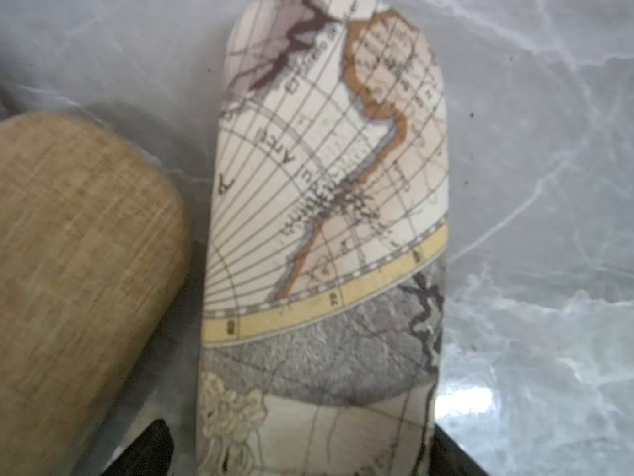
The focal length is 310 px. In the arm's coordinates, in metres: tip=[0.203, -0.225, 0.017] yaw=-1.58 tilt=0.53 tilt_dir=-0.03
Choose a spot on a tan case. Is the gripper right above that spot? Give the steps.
Tan case: at (20, 279)
Spot straight below the gripper: (292, 439)
Gap right in the image ≈ -0.062 m
Gap up in the image ≈ 0.045 m
Image right, in the arm's axes = (cos(yaw), sin(yaw)) = (cos(-1.58), sin(-1.58)) = (-0.009, -1.000)
Image up, in the arm's axes = (-sin(yaw), cos(yaw)) = (1.000, -0.009)
Move = gap right * image right + gap up * image up = -0.062 * (-0.009, -1.000) + 0.045 * (1.000, -0.009) = (0.046, 0.062) m
New position = tip + move = (0.203, -0.225) + (0.046, 0.062) = (0.249, -0.163) m
Distance to move = sqrt(0.046^2 + 0.062^2) = 0.077 m
Lined up (within 0.02 m)? 0.077 >= 0.02, so no
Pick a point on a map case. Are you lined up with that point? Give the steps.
Map case: at (325, 208)
Spot straight below the gripper: (292, 439)
Gap right in the image ≈ 0.007 m
Gap up in the image ≈ 0.060 m
Image right, in the arm's axes = (cos(yaw), sin(yaw)) = (cos(-1.58), sin(-1.58)) = (-0.009, -1.000)
Image up, in the arm's axes = (-sin(yaw), cos(yaw)) = (1.000, -0.009)
Move = gap right * image right + gap up * image up = 0.007 * (-0.009, -1.000) + 0.060 * (1.000, -0.009) = (0.060, -0.008) m
New position = tip + move = (0.203, -0.225) + (0.060, -0.008) = (0.263, -0.233) m
Distance to move = sqrt(0.060^2 + (-0.008)^2) = 0.061 m
Lined up (within 0.02 m)? 0.061 >= 0.02, so no
